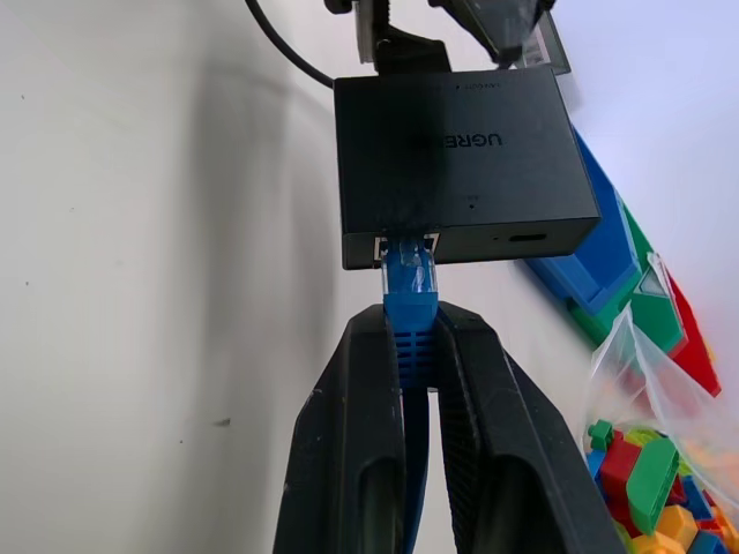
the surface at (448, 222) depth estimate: 4.0 inches.
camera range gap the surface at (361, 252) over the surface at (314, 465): 1.9 inches.
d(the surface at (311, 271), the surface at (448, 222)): 5.3 inches.
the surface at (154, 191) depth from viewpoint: 7.1 inches.
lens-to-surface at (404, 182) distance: 4.2 inches.
